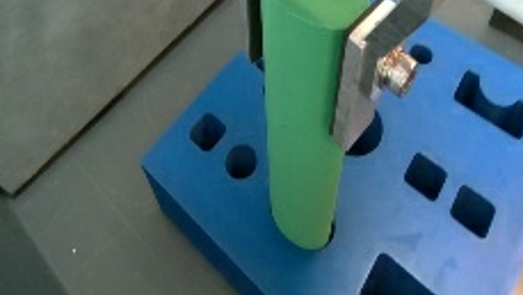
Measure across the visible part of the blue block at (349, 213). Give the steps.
Actual size ≈ 24.6 cm
Opposite edges: (149, 151), (522, 267)
Size in pixels = sqrt((522 - 149)^2 + (267 - 151)^2) = 391 px
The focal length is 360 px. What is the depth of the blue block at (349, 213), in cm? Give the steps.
Depth = focal length * actual size / size in pixels = 360 * 24.6 / 391 = 22.6 cm
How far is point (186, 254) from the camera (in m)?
0.272
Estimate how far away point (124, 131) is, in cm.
32.9
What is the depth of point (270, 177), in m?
0.197
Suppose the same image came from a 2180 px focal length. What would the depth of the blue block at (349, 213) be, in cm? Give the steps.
Depth = focal length * actual size / size in pixels = 2180 * 24.6 / 391 = 137.2 cm
